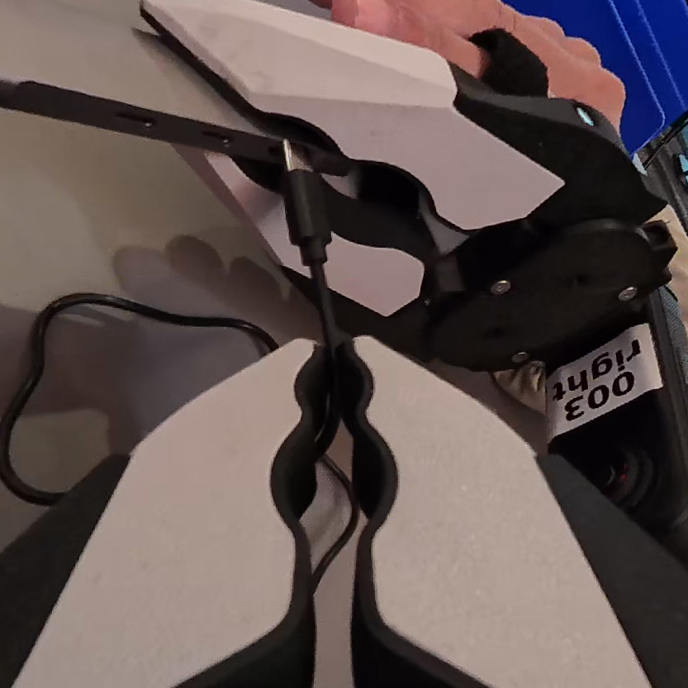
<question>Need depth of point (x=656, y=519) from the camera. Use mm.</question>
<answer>That's 160 mm.</answer>
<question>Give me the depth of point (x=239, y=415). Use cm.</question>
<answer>It's about 10.3 cm away.</answer>
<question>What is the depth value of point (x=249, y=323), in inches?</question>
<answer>About 9.3 in from the camera.</answer>
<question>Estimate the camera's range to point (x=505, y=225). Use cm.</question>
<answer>That's 19.2 cm.</answer>
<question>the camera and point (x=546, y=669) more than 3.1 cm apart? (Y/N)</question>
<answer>Y</answer>
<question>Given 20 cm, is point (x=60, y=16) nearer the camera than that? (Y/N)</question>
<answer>Y</answer>
